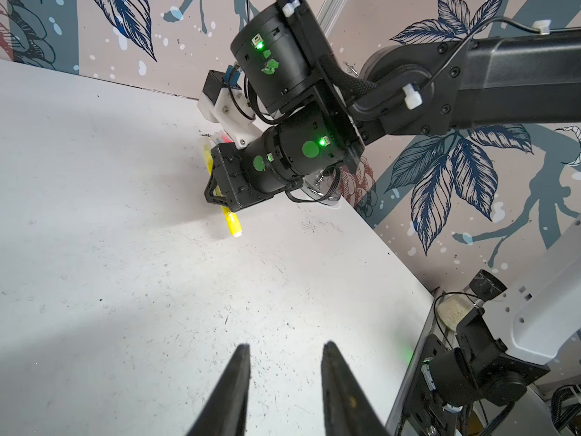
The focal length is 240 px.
1. Find the depth of the spot at (563, 198). Give it in meters.
approximately 0.494 metres
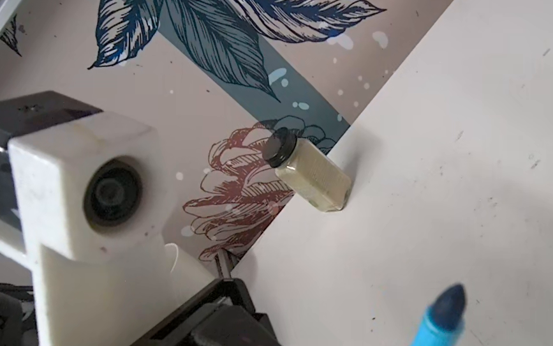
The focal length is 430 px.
2. Find the depth of the spot at (1, 200). Give it in meters.
approximately 0.134 metres
